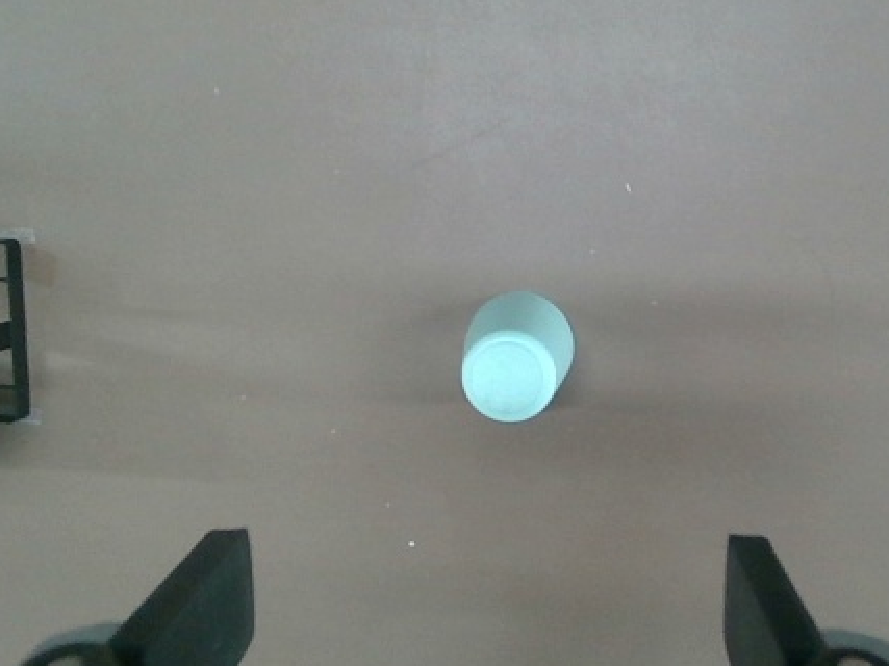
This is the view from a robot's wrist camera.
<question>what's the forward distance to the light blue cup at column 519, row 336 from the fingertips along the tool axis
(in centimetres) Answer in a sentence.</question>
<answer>The forward distance from the fingertips along the gripper's axis to the light blue cup at column 519, row 336 is 31.0 centimetres.</answer>
